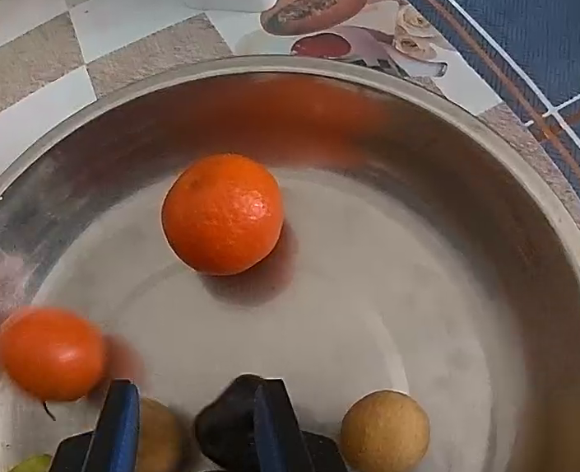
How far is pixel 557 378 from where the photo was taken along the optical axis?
132 mm

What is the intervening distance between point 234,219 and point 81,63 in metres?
0.15

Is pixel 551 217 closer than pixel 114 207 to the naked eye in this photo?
Yes

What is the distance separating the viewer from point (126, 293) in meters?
0.18

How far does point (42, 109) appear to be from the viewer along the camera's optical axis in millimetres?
228

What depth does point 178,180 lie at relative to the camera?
0.531 ft

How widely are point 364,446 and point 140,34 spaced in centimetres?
21.9

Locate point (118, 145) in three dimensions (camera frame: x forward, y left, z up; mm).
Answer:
(183, 64, 35)

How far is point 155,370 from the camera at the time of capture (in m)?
0.17

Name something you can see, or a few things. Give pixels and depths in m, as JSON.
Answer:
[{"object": "steel bowl", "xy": [563, 358], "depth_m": 0.131}]

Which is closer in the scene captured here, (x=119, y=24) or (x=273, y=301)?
(x=273, y=301)

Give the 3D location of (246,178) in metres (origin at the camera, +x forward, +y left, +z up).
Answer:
(0.156, 0.013, 0.018)

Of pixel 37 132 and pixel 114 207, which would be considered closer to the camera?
pixel 114 207

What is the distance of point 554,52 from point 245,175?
16.0 centimetres

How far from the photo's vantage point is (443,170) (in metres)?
0.16

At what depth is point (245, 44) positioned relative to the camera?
0.23 metres

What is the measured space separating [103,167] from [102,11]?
12.9 centimetres

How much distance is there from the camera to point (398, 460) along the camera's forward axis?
5.01 inches
